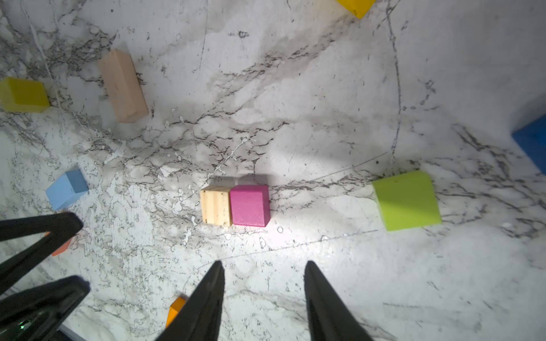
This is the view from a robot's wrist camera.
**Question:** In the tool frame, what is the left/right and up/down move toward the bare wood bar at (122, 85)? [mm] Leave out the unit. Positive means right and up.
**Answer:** (-133, +68)

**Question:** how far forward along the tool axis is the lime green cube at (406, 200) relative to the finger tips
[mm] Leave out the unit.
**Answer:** 34

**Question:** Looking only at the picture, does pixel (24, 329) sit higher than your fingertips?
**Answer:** no

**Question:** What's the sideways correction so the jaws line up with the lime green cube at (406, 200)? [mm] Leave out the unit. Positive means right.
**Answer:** +89

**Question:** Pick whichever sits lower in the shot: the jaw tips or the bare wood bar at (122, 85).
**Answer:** the jaw tips

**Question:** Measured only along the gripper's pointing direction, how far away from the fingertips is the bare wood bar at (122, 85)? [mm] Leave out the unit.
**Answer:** 134

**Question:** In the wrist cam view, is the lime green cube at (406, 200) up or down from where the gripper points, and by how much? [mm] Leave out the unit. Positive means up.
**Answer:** +15

